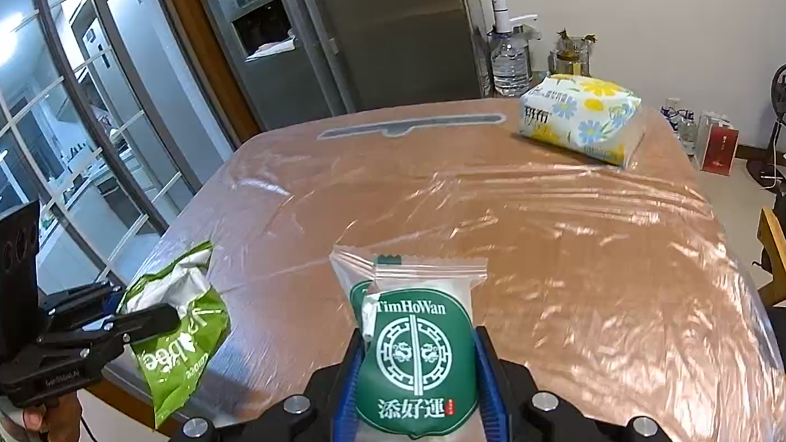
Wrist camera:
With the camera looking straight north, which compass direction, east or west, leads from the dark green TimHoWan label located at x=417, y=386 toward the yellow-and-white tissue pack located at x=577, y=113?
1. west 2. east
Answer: 2.
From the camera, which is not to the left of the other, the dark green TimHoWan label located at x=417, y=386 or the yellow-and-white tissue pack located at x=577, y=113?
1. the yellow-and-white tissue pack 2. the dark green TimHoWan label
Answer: 1.
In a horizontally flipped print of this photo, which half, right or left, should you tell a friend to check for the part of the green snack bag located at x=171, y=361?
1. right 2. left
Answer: 1.
